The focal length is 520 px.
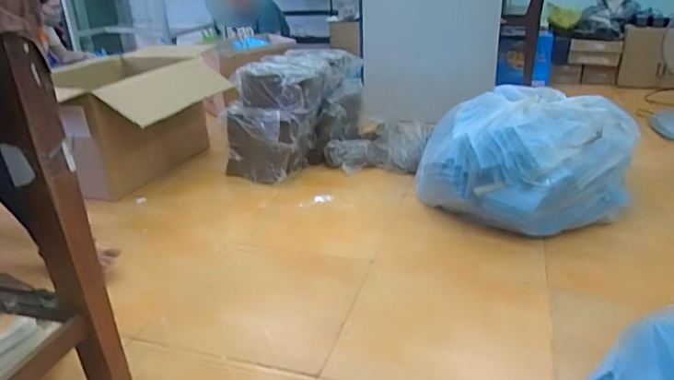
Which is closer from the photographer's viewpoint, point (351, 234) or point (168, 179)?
point (351, 234)

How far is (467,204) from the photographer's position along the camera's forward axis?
1.350 meters

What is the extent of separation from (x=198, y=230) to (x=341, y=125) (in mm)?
650

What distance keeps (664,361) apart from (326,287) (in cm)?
69.0

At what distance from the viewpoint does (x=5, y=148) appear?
0.703 meters

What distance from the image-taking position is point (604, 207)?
4.361ft

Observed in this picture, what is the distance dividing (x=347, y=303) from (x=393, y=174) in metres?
0.752

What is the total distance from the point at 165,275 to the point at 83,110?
2.085 ft

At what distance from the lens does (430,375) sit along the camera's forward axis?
36.41 inches

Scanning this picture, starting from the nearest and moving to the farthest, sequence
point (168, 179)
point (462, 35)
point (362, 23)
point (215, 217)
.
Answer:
point (215, 217)
point (168, 179)
point (462, 35)
point (362, 23)

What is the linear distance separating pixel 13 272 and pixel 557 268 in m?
1.378

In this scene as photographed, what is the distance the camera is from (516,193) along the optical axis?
1265 millimetres

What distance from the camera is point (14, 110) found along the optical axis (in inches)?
26.65

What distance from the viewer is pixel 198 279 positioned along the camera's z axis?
4.008 ft

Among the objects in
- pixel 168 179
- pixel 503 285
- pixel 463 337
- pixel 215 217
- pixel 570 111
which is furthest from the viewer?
pixel 168 179

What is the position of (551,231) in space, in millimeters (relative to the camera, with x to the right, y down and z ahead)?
(543, 103, 1302)

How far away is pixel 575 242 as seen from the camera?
1.375m

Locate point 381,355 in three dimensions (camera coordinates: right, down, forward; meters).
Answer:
(0.085, 0.314, 0.978)

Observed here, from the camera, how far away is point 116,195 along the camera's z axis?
1691 millimetres

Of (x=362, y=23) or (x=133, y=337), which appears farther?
(x=362, y=23)

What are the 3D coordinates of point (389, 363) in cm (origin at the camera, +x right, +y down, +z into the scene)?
(9.8, 32.2, 95.6)

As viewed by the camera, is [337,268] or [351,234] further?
[351,234]

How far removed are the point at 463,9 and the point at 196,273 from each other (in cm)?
144.3
